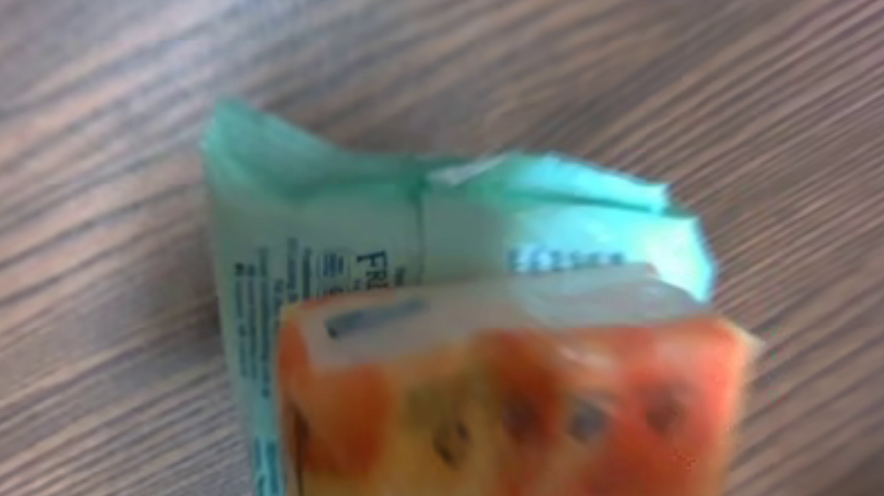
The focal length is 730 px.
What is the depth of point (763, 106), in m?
0.21
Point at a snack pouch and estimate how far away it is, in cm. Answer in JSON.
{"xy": [510, 405], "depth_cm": 7.9}
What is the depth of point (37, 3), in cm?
18.5
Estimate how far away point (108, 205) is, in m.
0.20
